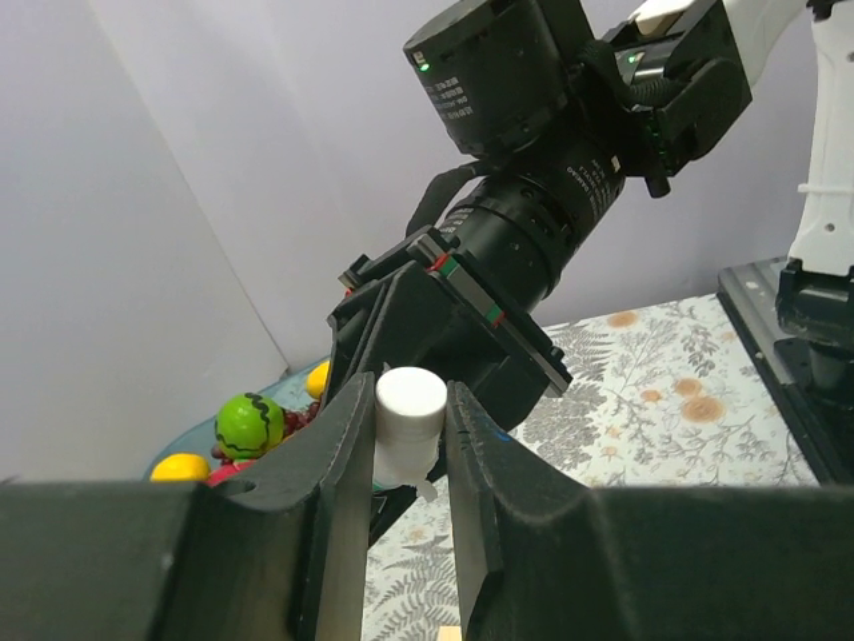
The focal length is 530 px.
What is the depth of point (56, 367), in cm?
60.1
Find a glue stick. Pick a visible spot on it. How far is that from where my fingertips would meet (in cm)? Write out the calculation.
Where the fingertips would meet: at (411, 389), depth ≈ 14.9 cm
Glue stick: at (410, 393), depth ≈ 13.5 cm
Ahead = object depth − fingertip depth = 13.5 − 14.9 = -1.4 cm
Right of the fingertips ≈ 0.0 cm
Down from the fingertips ≈ -0.1 cm
Distance = √(ahead² + right² + down²) = √((-1.4)² + 0.0² + (-0.1)²) = 1.4 cm
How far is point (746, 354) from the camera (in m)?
0.584
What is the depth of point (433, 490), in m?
0.160
